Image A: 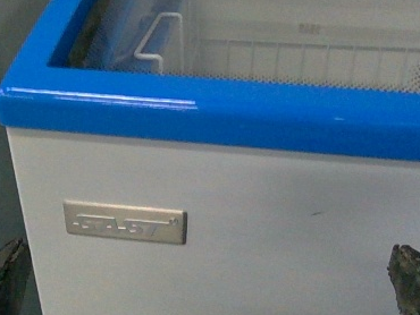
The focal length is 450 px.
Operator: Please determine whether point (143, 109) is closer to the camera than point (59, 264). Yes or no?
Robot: yes
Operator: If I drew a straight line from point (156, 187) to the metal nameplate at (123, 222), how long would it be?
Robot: The actual distance between point (156, 187) and the metal nameplate at (123, 222) is close to 3cm.
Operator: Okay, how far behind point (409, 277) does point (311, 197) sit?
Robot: The camera's distance to point (311, 197) is greater than its distance to point (409, 277) by 15cm.
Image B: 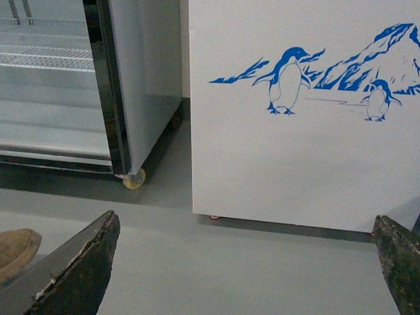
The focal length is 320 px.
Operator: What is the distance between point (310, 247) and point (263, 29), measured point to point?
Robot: Going straight from point (310, 247) to point (263, 29) covers 49cm.
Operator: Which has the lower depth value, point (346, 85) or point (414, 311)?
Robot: Measured from the camera, the closer of point (346, 85) and point (414, 311) is point (414, 311).
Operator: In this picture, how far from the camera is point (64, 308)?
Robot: The photo places point (64, 308) at a depth of 7cm.
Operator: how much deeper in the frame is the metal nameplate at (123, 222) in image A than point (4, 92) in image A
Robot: From the camera, the metal nameplate at (123, 222) in image A is more distant than point (4, 92) in image A by 4cm.
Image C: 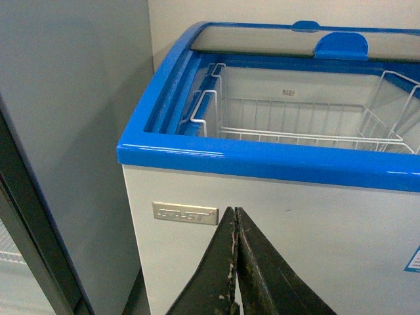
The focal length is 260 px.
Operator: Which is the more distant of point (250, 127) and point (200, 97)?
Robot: In terms of distance to the camera, between point (250, 127) and point (200, 97) the larger belongs to point (250, 127).
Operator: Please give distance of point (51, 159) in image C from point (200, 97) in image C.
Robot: In the real scene, point (51, 159) in image C and point (200, 97) in image C are separated by 26cm, point to point.
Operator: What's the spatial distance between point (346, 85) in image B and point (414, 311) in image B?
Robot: Going straight from point (346, 85) in image B to point (414, 311) in image B covers 54cm.
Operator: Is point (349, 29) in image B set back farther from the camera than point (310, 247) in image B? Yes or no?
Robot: no
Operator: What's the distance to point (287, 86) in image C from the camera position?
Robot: The distance between the lens and point (287, 86) in image C is 71cm.
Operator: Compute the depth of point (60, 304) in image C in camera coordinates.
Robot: Point (60, 304) in image C has a depth from the camera of 50cm.
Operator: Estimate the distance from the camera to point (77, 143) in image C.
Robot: The depth of point (77, 143) in image C is 46cm.
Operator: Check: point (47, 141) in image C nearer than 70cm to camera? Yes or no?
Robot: yes
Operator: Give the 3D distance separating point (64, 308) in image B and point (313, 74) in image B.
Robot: distance from point (64, 308) in image B to point (313, 74) in image B is roughly 56cm
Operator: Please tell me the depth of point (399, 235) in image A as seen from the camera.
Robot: Looking through the camera, point (399, 235) in image A is about 26cm away.
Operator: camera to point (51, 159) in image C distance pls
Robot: Point (51, 159) in image C lies at roughly 41cm from the camera.
